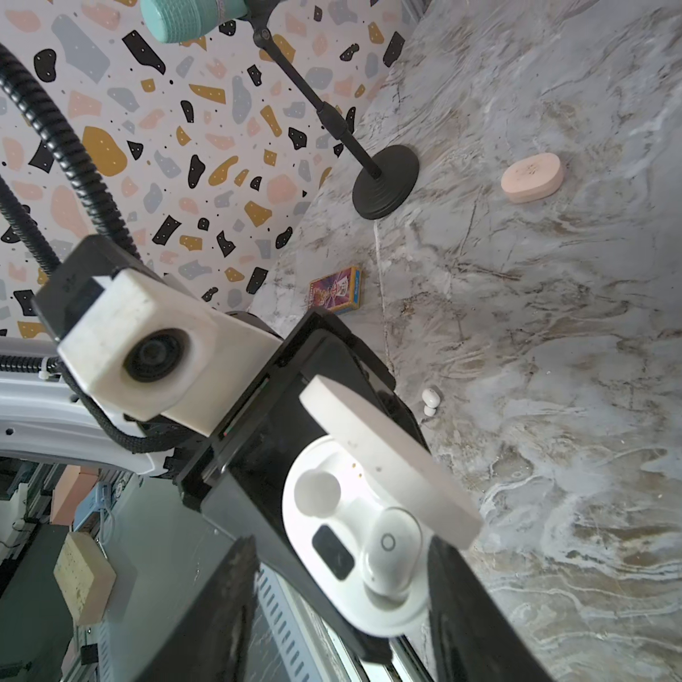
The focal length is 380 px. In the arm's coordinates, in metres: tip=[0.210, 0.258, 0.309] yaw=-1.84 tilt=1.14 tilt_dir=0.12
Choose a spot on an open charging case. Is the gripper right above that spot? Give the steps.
Open charging case: at (303, 518)
Where the gripper would land: (383, 557)
Gap right in the picture ≈ -0.027 m
Gap up in the picture ≈ 0.011 m
Picture right, in the arm's axes = (cos(yaw), sin(yaw)) = (cos(-1.84), sin(-1.84)) = (-0.266, -0.964)
Picture up, in the arm's axes = (-sin(yaw), cos(yaw)) = (0.964, -0.266)
Move = gap right · picture right + gap up · picture up = -0.027 · (-0.266, -0.964) + 0.011 · (0.964, -0.266) = (0.018, 0.023) m
Target = tip + move = (0.210, 0.258) + (0.018, 0.023) = (0.228, 0.281) m
Length of the move = √(0.018² + 0.023²) = 0.029 m
Lined up (within 0.02 m)? 0.029 ≥ 0.02, so no
